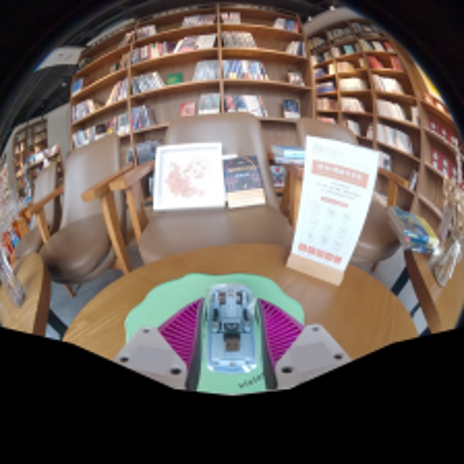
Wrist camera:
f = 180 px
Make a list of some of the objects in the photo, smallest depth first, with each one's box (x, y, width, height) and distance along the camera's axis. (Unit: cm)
1. white paper sign: [292, 137, 87, 134], 20.0 cm
2. green mouse pad: [124, 273, 180, 121], 25.2 cm
3. brown leather chair: [296, 118, 106, 145], 49.0 cm
4. brown leather chair: [112, 114, 180, 149], 58.3 cm
5. white framed picture: [153, 143, 73, 68], 72.2 cm
6. dark blue book: [224, 155, 41, 52], 73.1 cm
7. dark blue book: [284, 99, 16, 19], 144.0 cm

